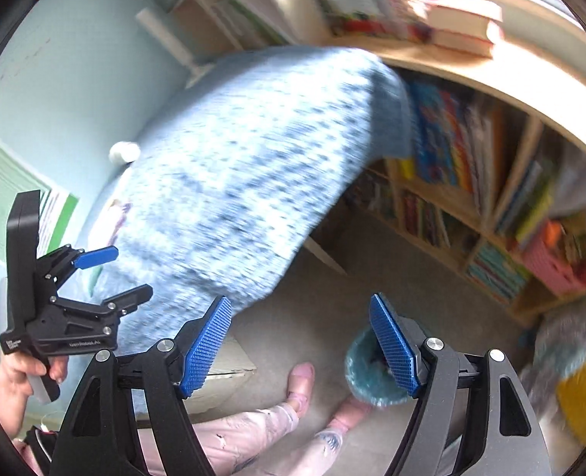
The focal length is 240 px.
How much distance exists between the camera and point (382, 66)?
25.1 cm

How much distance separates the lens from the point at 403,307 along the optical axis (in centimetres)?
77.5

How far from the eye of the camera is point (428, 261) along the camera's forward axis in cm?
79.4

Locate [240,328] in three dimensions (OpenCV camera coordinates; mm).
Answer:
(-248, 424, 1032)

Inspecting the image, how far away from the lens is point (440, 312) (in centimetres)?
70.3

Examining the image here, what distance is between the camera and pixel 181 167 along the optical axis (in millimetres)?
312

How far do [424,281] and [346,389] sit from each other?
500 mm

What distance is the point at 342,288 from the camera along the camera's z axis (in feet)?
2.986

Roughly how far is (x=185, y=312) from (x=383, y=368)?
0.653 m

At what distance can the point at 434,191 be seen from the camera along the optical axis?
50.6 centimetres

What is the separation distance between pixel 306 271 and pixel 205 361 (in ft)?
3.070

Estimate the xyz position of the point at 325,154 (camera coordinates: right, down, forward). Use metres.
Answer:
(0.042, -0.110, 0.296)

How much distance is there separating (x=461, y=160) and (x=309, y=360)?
0.848 m

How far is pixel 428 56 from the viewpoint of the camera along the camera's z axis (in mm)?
216

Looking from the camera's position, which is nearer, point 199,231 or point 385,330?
point 385,330

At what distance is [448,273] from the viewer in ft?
2.431

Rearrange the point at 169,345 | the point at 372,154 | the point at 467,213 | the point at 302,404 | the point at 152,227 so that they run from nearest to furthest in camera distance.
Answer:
the point at 169,345 → the point at 152,227 → the point at 372,154 → the point at 467,213 → the point at 302,404

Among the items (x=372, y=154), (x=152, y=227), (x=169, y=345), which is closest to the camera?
(x=169, y=345)

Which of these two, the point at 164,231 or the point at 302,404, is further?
the point at 302,404

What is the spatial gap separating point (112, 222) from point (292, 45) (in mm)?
496

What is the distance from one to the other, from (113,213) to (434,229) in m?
0.910

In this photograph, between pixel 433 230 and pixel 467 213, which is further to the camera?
pixel 433 230

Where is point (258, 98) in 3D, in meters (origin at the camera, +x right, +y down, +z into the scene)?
(-0.050, -0.201, 0.294)
